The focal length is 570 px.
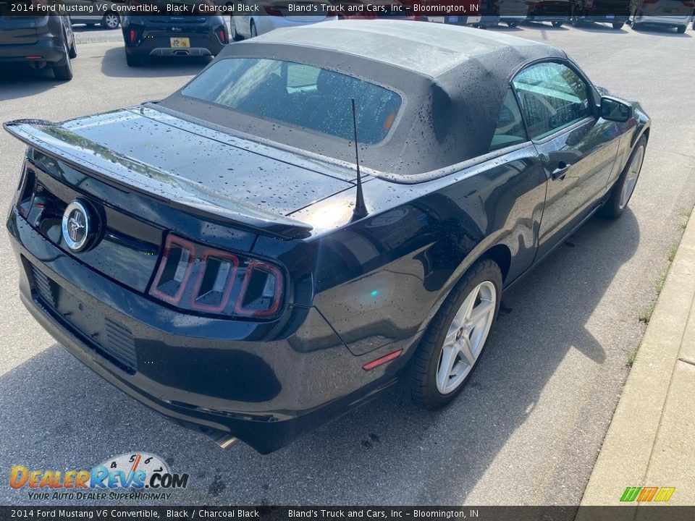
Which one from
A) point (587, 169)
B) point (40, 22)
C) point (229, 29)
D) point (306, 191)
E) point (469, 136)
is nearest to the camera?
point (306, 191)

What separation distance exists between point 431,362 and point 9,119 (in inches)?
258

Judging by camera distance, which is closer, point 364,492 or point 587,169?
point 364,492

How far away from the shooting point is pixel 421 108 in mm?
2553

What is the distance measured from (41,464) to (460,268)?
6.31 ft

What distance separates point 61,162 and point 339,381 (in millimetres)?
1364

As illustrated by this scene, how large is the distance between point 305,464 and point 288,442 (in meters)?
0.48

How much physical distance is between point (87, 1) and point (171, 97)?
1610 centimetres

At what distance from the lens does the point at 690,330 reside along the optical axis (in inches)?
137

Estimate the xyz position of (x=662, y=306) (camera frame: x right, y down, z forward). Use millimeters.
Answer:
(2046, 298, 3715)

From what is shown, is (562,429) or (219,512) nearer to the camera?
(219,512)

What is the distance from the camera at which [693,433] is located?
273cm

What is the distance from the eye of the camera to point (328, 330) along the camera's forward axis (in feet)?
6.37

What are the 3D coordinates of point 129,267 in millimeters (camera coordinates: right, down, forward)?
(-756, 24, 1990)

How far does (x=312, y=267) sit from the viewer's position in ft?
6.08

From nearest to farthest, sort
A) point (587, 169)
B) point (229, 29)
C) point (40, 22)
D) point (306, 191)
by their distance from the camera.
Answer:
point (306, 191) < point (587, 169) < point (40, 22) < point (229, 29)

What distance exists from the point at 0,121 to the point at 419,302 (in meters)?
6.71

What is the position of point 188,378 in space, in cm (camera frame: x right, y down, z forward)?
(-54, 40, 193)

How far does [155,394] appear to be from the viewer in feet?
6.60

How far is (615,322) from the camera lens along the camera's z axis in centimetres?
359

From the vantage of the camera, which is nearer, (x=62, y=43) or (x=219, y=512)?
(x=219, y=512)

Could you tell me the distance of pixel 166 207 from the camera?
1897 mm

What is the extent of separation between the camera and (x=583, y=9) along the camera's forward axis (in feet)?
70.4
